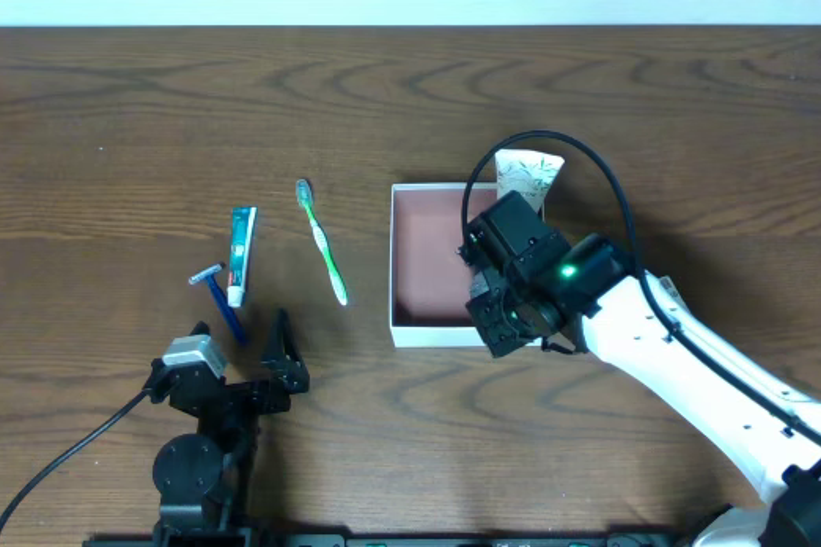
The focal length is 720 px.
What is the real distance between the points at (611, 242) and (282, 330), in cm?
34.6
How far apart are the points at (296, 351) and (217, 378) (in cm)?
8.3
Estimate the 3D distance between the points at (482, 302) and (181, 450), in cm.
31.0
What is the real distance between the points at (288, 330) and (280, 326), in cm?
2.1
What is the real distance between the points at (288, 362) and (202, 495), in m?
0.159
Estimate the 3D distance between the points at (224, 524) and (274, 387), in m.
0.152
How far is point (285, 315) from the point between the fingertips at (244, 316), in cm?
5.0
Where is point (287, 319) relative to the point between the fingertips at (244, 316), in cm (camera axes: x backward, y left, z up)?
1.7, -4.9, -0.2
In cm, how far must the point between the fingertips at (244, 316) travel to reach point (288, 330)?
5.6
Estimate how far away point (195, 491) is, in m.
0.586
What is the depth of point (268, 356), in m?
0.696
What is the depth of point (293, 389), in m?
0.737
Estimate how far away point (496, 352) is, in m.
0.714
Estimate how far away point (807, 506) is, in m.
0.406
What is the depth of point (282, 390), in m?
0.728
